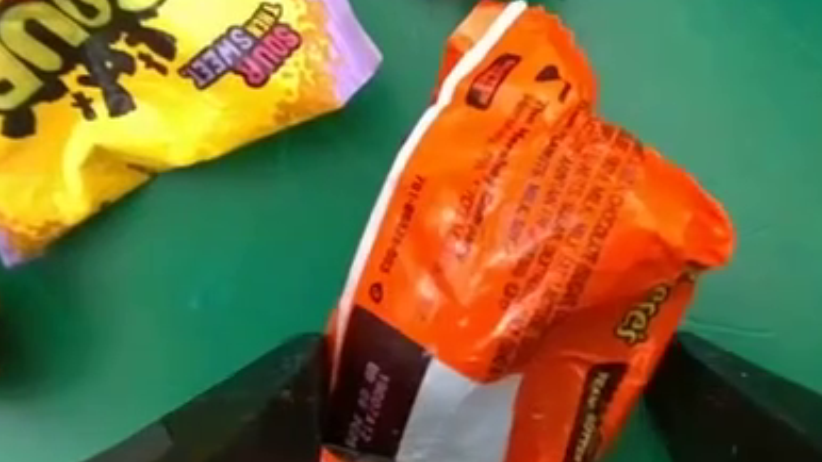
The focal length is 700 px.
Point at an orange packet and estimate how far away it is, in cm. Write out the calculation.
Pixel: (516, 292)
Edges: (360, 243), (645, 382)
Apparent size = sqrt((645 - 360)**2 + (382 - 243)**2) = 317 px
True size ~ 4.4 cm
Distance = focal length * true size / apparent size = 700 * 4.4 / 317 = 9.7 cm
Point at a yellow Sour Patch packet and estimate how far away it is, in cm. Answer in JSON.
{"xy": [99, 13], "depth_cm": 8.8}
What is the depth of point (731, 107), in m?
0.10
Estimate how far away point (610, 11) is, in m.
0.10
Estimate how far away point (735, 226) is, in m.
0.10
